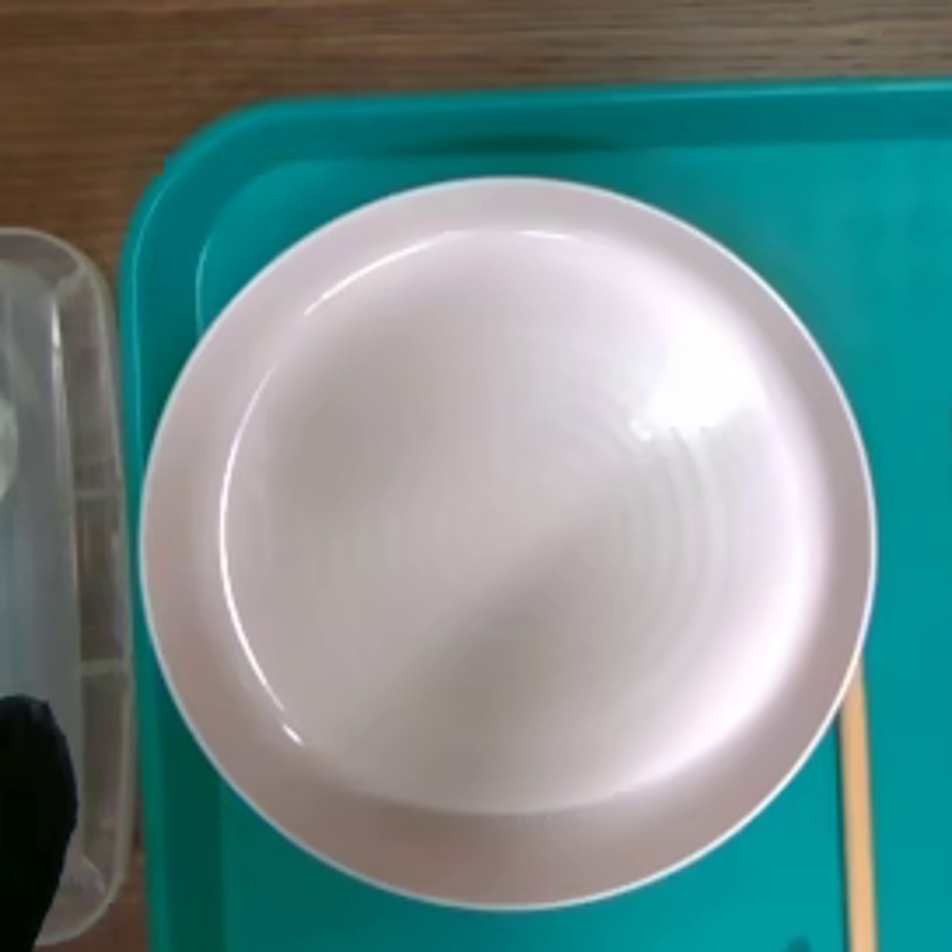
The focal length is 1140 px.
the plate width estimate ... 18.5 centimetres
